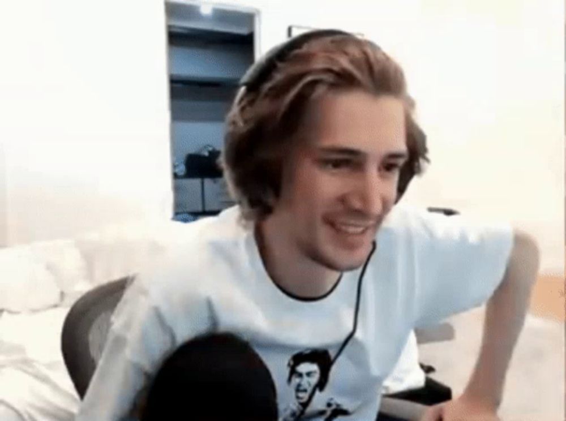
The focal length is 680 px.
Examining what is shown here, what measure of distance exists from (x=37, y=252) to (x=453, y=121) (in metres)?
1.29

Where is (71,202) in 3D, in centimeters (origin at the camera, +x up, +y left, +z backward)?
(2, 56, -178)

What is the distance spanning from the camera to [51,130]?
1.74 meters

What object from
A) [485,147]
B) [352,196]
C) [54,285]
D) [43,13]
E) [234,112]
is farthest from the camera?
[43,13]

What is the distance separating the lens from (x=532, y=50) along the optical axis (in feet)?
0.89

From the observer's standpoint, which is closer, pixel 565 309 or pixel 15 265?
pixel 565 309

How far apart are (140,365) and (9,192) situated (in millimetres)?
1277

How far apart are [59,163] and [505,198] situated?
158 centimetres

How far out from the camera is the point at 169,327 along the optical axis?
57 cm

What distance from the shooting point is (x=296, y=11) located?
1.79 meters

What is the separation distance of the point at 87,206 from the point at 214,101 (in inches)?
17.7

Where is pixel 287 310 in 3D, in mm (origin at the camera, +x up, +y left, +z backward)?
(-93, -4, -624)

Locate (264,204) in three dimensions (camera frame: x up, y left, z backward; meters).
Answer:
(0.01, 0.02, -0.63)

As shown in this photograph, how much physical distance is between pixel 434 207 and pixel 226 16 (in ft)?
4.55

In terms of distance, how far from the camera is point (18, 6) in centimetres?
168

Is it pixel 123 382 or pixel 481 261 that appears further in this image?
pixel 481 261

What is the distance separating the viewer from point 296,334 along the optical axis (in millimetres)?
619

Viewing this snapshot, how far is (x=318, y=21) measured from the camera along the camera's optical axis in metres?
1.77

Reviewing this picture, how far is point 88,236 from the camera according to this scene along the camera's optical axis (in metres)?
1.73

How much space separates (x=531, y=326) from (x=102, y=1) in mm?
1688

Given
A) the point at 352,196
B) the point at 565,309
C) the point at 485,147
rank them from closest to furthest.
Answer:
the point at 565,309
the point at 485,147
the point at 352,196

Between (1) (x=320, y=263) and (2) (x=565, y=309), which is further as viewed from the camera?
(1) (x=320, y=263)

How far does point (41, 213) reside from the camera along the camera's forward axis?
5.71 feet
